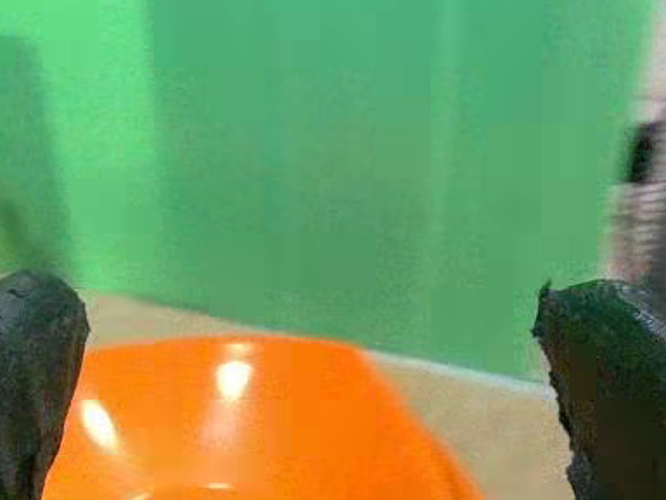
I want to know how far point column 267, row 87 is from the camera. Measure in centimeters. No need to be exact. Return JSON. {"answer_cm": 38}
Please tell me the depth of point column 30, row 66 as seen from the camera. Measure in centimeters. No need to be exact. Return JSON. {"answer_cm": 43}
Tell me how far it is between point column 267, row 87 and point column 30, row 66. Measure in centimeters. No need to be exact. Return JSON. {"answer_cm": 17}
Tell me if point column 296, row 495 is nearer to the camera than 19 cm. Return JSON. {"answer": false}
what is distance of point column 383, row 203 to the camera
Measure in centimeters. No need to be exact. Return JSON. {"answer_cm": 38}
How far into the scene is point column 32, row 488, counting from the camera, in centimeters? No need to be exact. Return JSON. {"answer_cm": 7}
